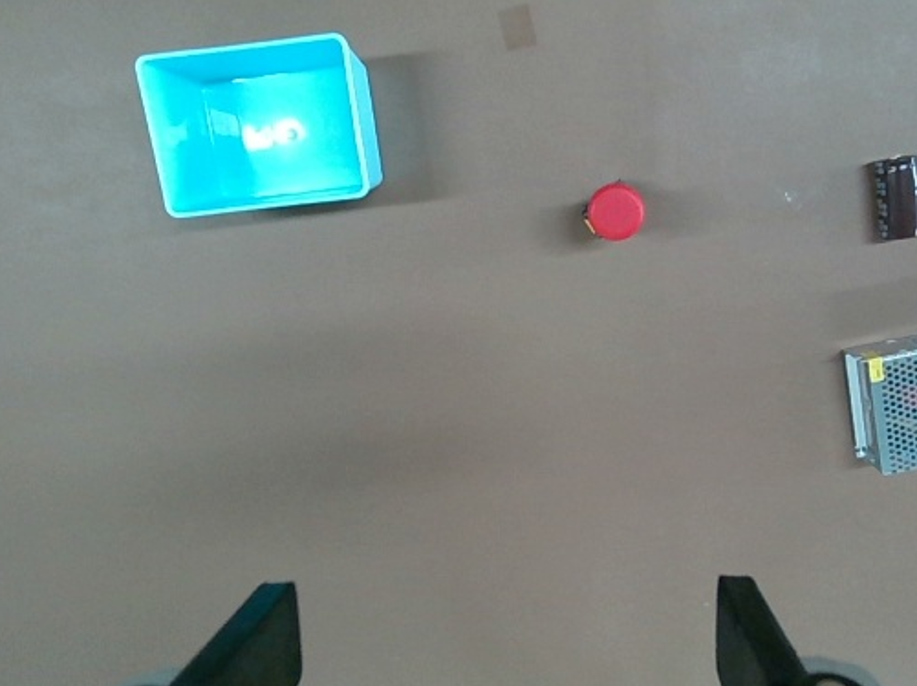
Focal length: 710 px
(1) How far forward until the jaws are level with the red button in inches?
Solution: 13 inches.
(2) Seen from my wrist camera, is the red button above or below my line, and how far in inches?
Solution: 4 inches up.
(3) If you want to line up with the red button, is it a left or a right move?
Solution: Right.
